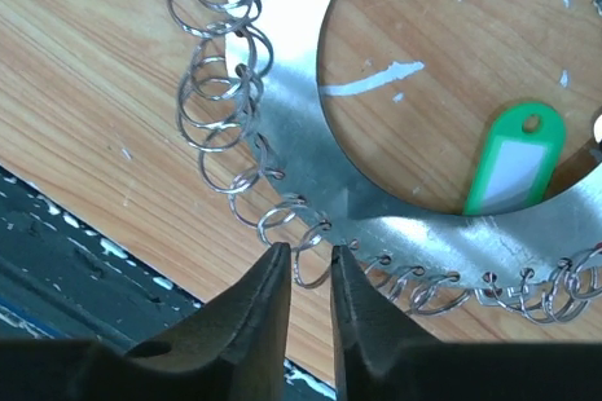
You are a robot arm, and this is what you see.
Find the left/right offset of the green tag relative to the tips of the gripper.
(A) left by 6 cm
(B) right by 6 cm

(B)

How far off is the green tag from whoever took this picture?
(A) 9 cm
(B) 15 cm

(B)

